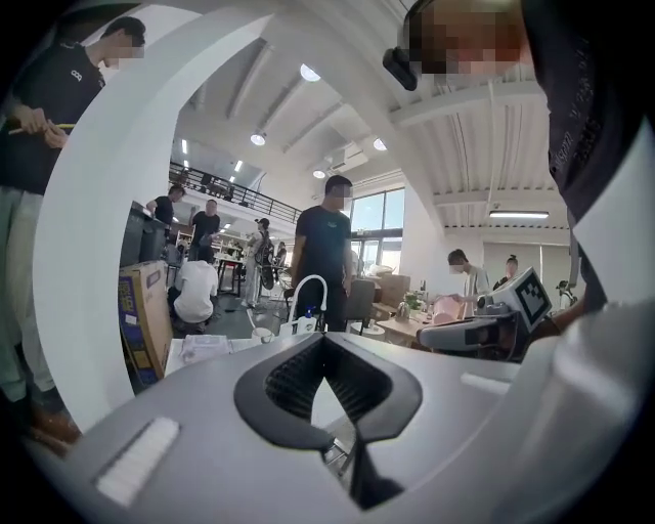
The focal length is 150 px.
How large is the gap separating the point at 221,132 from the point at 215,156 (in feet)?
3.038

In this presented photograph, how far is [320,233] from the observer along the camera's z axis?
1188 mm

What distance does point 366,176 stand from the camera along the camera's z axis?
5.534 metres

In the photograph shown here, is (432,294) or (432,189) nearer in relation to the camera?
(432,189)

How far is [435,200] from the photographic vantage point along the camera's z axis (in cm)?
253.6

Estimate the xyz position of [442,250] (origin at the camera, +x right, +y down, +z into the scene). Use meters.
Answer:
(3.401, -0.281, 3.837)

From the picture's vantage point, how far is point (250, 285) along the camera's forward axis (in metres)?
2.504

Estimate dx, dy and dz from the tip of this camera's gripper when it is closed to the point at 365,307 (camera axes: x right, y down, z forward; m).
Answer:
(0.423, 0.449, 1.448)

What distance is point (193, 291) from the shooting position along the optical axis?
1177mm

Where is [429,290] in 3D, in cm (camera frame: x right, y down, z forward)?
(297.7, 86.4, 388.2)

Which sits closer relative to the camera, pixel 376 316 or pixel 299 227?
pixel 299 227

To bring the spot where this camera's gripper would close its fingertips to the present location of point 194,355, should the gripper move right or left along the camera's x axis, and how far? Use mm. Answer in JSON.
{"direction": "left", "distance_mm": 424}

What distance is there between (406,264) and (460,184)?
2871mm

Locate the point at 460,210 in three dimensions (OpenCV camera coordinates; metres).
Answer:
(3.123, -1.150, 2.814)

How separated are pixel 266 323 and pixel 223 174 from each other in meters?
6.254

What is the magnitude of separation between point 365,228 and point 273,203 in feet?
13.630

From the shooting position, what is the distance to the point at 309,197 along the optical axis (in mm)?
7705

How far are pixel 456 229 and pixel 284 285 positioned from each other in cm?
480.5

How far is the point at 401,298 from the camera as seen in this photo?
3689 mm

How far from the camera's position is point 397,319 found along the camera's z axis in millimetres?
1573

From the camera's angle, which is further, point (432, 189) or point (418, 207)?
point (418, 207)

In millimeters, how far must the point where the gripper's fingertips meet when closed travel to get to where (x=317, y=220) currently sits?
1146

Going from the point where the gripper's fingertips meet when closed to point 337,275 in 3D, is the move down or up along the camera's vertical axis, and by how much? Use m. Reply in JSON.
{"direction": "down", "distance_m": 0.072}

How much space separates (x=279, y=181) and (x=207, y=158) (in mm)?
3178

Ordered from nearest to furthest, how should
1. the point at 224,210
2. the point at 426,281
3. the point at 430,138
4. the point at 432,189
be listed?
1. the point at 430,138
2. the point at 432,189
3. the point at 426,281
4. the point at 224,210

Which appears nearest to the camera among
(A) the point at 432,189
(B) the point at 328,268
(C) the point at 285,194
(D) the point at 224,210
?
(B) the point at 328,268

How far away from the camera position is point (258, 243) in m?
2.540
